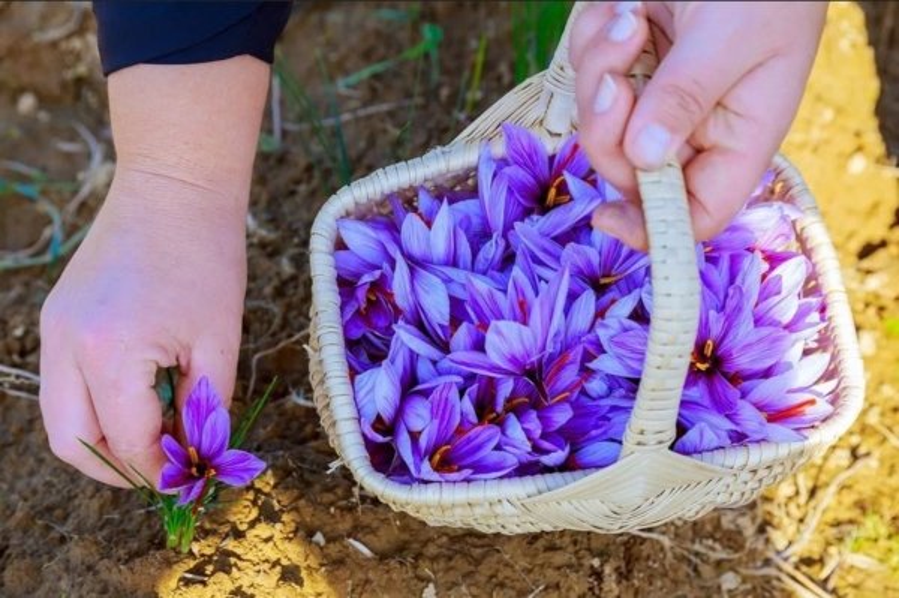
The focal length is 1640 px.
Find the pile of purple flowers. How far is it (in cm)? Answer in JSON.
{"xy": [559, 327], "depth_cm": 72.0}
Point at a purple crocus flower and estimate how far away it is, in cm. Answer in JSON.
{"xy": [204, 448], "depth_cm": 69.5}
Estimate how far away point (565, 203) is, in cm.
77.2
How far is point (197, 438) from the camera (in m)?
0.69
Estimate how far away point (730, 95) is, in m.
0.64
